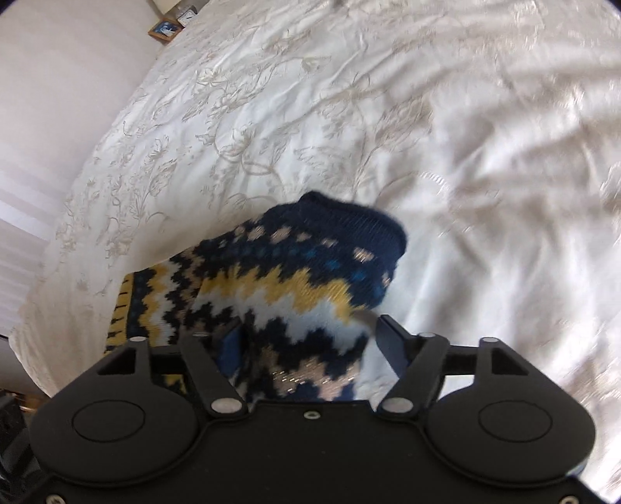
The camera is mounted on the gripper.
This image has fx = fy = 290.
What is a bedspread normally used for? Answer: Covering a bed.
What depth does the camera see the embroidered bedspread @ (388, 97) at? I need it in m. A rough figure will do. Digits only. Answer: 0.22
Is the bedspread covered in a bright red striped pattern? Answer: No, it's pale with a floral pattern.
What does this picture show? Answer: A patterned knit garment lies on a pale, floral-embroidered bedspread, with the black jaws of a gripper in front of it.
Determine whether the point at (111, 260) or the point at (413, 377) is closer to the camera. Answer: point at (413, 377)
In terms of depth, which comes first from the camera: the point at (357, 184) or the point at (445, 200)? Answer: point at (445, 200)
